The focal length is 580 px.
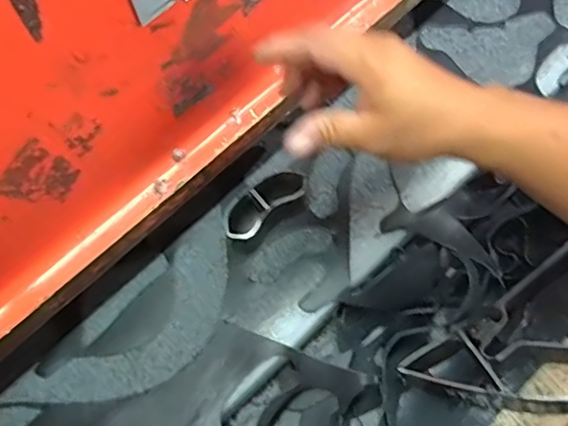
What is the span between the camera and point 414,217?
18.98 inches

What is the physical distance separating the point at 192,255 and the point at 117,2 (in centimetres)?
22.4

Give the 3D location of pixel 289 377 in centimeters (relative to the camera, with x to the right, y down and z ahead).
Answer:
(0.4, 13.3, 46.5)

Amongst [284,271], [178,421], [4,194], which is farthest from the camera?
[284,271]

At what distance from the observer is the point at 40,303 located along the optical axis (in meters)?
0.398

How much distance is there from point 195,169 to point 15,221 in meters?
0.130

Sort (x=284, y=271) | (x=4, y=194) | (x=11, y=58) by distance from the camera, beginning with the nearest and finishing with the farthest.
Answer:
(x=11, y=58) → (x=4, y=194) → (x=284, y=271)

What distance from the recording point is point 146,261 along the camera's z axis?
482 mm

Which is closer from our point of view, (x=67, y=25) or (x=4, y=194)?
(x=67, y=25)

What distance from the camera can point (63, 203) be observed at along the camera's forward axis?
386 mm

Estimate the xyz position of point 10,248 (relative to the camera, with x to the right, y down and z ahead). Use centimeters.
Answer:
(-17.3, 2.2, 37.2)

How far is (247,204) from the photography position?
18.81 inches

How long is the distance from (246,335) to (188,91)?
18.9 cm

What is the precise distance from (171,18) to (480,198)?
29.3 cm

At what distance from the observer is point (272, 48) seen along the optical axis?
0.357 metres

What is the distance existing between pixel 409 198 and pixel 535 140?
0.539 ft

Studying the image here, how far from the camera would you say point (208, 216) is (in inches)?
19.63

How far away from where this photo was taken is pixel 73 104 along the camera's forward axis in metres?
0.338

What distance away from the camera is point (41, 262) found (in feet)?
1.308

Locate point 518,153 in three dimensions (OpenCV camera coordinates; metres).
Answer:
(0.141, -0.035, 0.341)

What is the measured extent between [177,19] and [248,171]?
186mm

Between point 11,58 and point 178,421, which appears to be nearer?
point 11,58

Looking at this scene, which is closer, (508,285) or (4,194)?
(4,194)
